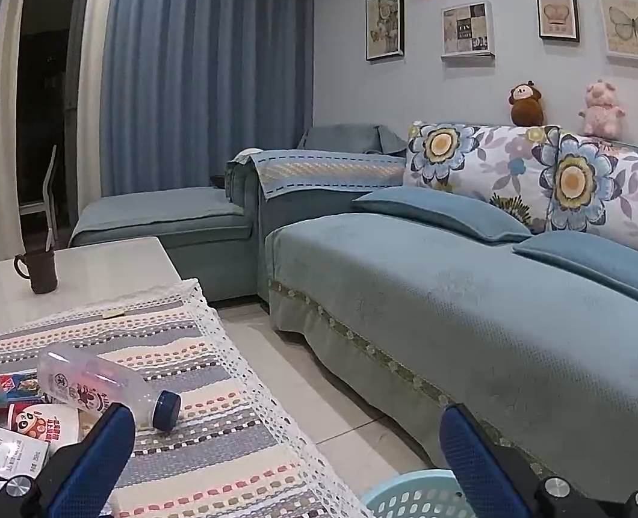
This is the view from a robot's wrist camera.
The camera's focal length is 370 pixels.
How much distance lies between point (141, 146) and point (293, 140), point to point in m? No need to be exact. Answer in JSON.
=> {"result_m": 1.1}
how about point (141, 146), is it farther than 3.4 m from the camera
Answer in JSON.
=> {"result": false}
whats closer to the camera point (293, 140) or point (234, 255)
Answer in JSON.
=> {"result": "point (234, 255)"}
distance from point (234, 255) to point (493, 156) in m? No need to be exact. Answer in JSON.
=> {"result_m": 1.0}
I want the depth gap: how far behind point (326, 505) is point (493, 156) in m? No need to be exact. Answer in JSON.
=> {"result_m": 0.9}
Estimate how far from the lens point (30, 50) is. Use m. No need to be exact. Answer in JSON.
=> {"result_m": 1.9}
